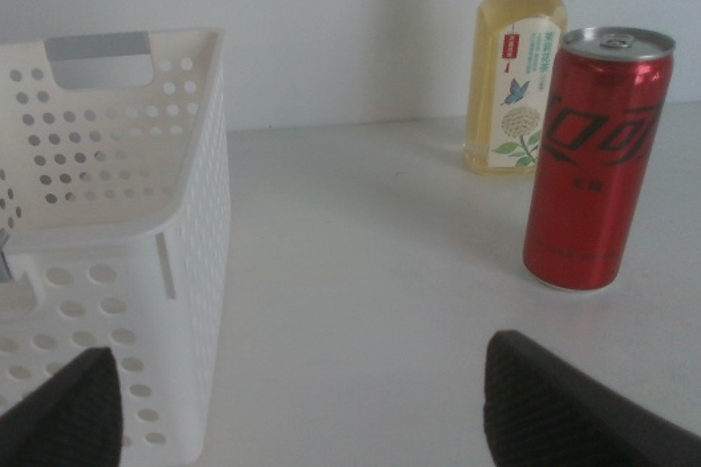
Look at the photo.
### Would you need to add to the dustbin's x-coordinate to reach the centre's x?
yes

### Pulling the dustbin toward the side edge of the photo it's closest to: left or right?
left

